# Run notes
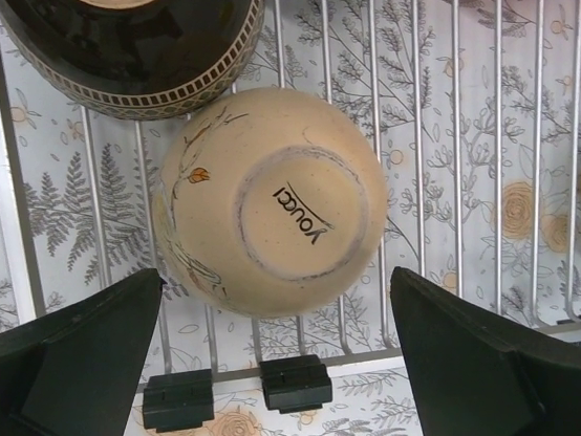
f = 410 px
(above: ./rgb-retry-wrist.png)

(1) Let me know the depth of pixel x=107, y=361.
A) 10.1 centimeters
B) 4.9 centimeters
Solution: A
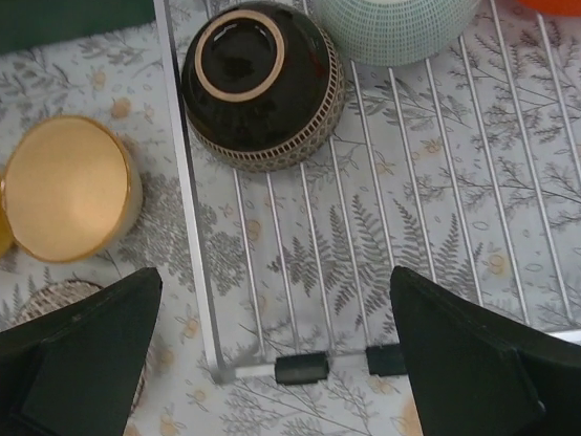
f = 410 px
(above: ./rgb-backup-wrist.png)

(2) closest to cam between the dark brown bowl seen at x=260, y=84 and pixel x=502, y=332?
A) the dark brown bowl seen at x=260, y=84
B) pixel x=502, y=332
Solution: B
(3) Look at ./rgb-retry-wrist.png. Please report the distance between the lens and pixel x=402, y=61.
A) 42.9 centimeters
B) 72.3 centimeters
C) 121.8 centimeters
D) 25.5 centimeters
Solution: D
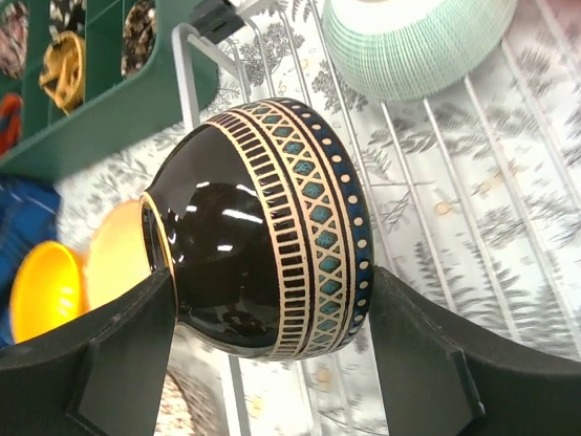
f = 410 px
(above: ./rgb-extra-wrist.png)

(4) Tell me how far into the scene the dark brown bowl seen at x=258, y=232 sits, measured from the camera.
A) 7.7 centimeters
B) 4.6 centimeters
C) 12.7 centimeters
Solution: C
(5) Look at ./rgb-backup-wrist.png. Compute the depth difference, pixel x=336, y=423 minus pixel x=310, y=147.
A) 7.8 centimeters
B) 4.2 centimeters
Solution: B
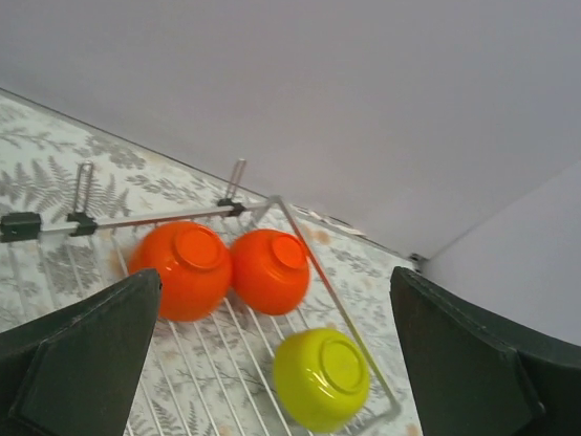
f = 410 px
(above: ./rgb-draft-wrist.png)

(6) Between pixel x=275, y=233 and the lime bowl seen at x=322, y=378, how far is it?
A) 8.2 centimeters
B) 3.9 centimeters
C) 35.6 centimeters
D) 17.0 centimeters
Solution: D
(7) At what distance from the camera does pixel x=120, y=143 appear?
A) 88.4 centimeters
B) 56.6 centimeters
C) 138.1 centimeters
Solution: B
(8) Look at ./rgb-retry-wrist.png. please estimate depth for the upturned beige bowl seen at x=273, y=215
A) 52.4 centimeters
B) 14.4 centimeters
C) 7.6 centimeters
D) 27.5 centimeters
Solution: B
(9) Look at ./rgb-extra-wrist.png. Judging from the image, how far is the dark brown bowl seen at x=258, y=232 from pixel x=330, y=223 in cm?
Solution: 2.3 centimeters.
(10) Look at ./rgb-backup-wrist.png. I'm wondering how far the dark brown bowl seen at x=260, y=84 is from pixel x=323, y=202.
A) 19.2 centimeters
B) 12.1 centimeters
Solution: B
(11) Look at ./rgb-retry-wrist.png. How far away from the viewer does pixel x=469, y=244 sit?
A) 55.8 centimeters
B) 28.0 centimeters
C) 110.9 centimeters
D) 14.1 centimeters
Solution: B
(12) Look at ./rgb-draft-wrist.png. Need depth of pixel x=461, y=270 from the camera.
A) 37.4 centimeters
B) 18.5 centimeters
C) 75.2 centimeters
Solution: C
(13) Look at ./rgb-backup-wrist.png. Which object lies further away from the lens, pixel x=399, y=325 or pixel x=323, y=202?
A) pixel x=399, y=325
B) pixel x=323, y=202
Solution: B
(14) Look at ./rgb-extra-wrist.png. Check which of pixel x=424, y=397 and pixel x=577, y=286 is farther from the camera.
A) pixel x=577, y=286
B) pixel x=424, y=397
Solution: A
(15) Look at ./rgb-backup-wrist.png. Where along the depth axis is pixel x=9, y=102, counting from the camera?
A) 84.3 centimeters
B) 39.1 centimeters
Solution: B
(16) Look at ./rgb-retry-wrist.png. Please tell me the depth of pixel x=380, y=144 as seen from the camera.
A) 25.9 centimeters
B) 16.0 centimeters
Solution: A
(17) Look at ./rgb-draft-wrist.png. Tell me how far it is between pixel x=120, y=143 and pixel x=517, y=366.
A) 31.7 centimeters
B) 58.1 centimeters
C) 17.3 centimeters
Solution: B
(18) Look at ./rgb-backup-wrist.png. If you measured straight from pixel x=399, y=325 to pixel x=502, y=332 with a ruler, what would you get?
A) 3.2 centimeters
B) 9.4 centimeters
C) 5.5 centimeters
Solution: C
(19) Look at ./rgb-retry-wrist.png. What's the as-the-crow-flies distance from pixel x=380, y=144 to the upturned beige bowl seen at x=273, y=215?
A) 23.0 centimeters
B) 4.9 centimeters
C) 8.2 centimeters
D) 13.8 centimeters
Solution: D
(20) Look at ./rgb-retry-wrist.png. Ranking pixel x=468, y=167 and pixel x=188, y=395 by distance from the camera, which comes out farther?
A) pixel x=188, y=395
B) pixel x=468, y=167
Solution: B
